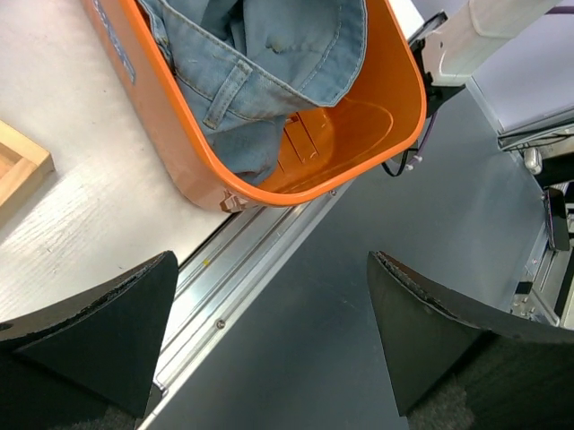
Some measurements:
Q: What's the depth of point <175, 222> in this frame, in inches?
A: 15.9 inches
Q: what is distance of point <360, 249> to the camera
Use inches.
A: 20.9 inches
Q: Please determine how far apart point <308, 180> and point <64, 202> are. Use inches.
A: 10.6 inches
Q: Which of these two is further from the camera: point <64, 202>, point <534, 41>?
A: point <534, 41>
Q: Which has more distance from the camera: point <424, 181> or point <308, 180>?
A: point <424, 181>
